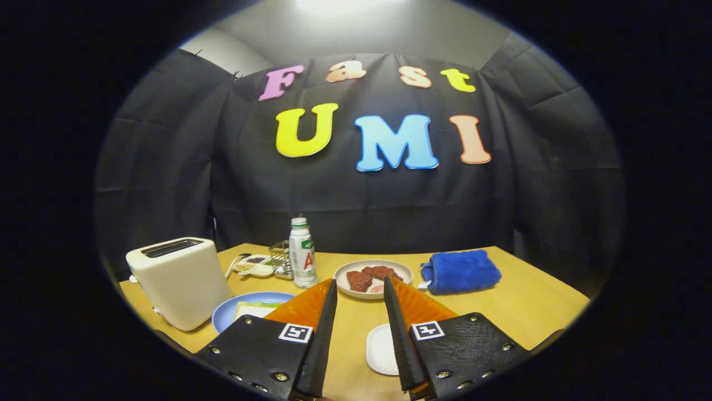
(1) Report the depth value at the folded blue towel at pixel <460, 271>.
(1) 22.3 cm (2) 33.8 cm
Solution: (2)
(2) Estimate the distance between the camera and the white bottle at pixel <302, 253>.
(1) 39.4 cm (2) 66.9 cm
Solution: (1)
(3) Which one is more in the foreground, the spot at <384, 83> or the small condiment dish at pixel <253, 264>?
(1) the spot at <384, 83> (2) the small condiment dish at pixel <253, 264>
Solution: (2)
(4) Which lies at the greater depth: the spot at <340, 135> or the white plate at pixel <400, 271>?
(1) the spot at <340, 135> (2) the white plate at pixel <400, 271>
Solution: (1)
(5) Is the gap between the camera and the spot at <273, 217> smaller than 50 cm?
(1) Yes (2) No
Solution: (2)
